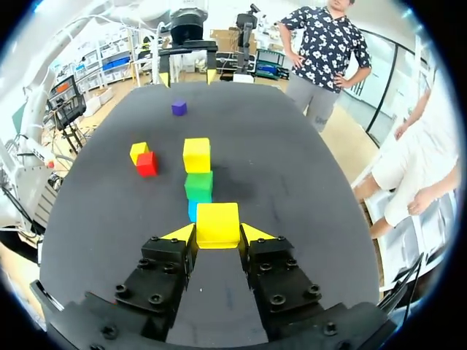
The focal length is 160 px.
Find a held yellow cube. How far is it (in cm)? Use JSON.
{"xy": [217, 224], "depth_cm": 10.1}
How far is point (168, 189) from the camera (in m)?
0.241
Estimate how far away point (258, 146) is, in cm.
32.2
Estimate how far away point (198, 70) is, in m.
3.151
